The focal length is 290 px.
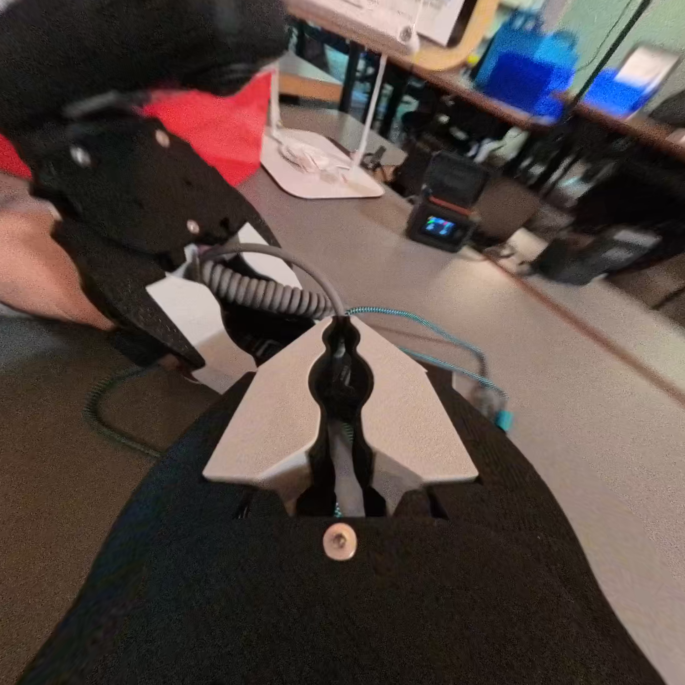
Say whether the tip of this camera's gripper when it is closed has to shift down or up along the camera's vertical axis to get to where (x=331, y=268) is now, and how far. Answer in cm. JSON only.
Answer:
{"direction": "up", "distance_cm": 6.3}

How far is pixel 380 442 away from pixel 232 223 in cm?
14.5

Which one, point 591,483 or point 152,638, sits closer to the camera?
point 152,638

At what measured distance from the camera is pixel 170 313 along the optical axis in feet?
0.41

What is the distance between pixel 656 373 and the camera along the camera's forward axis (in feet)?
1.04

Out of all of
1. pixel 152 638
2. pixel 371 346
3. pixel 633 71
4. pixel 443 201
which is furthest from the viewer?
pixel 633 71

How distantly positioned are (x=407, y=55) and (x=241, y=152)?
8.55 inches

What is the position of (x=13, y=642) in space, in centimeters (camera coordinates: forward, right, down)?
(10.5, -12.1, 11.0)

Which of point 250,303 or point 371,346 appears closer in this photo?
point 371,346

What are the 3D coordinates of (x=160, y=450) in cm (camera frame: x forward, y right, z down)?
(15.5, -9.9, 5.9)

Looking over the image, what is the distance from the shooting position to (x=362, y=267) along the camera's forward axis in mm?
310

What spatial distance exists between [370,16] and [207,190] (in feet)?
1.08

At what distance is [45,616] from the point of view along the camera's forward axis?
0.11m

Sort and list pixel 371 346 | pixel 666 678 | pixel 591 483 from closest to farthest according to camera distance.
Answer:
pixel 371 346 → pixel 666 678 → pixel 591 483

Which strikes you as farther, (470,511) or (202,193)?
(202,193)

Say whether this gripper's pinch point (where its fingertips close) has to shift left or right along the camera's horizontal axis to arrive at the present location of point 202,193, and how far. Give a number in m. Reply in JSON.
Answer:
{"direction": "left", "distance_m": 0.070}

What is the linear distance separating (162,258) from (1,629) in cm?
15.4

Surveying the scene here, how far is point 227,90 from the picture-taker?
0.10 metres

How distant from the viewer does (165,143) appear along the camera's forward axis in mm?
134

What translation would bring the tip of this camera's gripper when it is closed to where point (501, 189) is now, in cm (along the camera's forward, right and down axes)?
(30.3, 25.3, -22.9)

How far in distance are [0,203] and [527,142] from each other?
208.4 cm

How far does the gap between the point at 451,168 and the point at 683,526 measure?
39.1 cm

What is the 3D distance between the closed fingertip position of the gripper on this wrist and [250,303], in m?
0.05

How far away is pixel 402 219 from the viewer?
40.7 centimetres

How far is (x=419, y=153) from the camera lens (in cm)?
53.3

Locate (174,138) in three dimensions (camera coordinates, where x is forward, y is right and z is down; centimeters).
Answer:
(13.9, -8.1, -9.9)

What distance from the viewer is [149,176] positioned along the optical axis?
12.6 cm
